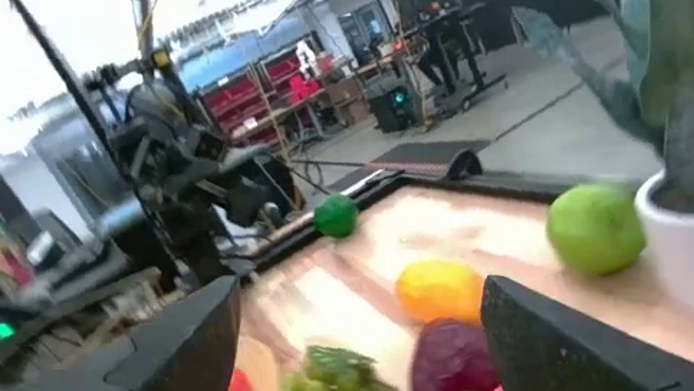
From the camera's view, if a tape measure were pulled out from the gripper to reach the red apple at pixel (453, 370), which way would it extend, right or left?
Answer:
right
Would shifting the gripper to the left, as the camera sees it, shrink its sideways misalignment with the orange-yellow fruit at pixel (440, 285)?
Answer:
no
If the screen darkens row by row starting at the bottom, which of the orange-yellow fruit at pixel (440, 285) or the red apple at pixel (453, 370) goes dark first?
Answer:
the red apple
